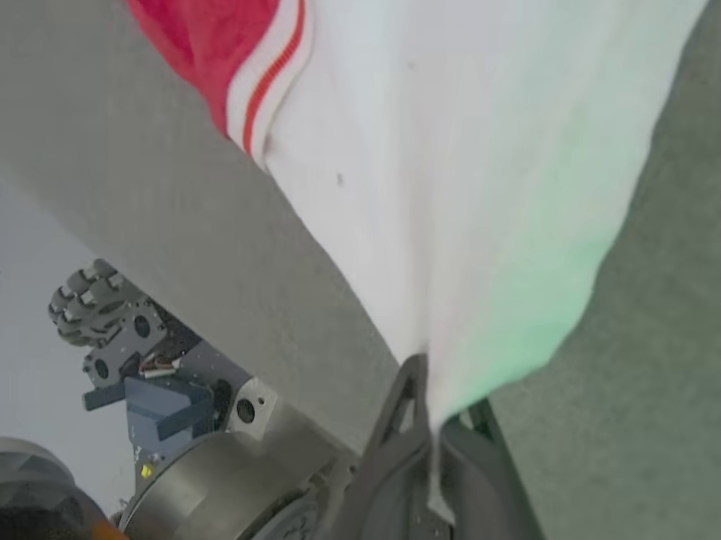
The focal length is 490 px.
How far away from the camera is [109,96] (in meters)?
0.196

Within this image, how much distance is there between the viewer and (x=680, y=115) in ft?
0.307

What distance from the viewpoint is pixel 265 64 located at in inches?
5.16

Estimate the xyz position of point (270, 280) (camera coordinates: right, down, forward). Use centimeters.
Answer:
(-3.0, 0.4, 17.4)

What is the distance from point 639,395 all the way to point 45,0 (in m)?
0.246

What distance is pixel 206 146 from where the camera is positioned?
17.3 cm

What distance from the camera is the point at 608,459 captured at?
12.3 centimetres

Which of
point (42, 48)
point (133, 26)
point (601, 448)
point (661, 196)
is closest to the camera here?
point (661, 196)

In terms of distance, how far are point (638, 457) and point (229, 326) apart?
14.0 centimetres

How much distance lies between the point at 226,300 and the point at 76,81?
105mm

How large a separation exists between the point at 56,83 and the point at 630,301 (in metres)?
0.227

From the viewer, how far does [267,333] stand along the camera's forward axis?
7.06 inches

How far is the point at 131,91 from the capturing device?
0.188 m

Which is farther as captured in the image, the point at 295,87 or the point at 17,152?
the point at 17,152

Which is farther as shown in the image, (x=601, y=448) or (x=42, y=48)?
(x=42, y=48)

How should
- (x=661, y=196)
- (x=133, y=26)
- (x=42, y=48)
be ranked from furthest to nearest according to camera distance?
(x=42, y=48) > (x=133, y=26) > (x=661, y=196)

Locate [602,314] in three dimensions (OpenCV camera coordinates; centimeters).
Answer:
(5.8, 1.1, 11.4)

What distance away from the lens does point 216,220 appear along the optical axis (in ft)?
0.593

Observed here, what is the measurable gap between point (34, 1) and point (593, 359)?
0.788 ft

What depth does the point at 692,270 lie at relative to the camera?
3.94 inches

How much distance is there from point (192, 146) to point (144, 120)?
0.025m

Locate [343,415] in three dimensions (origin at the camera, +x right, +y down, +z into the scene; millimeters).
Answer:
(-5, 49, 169)
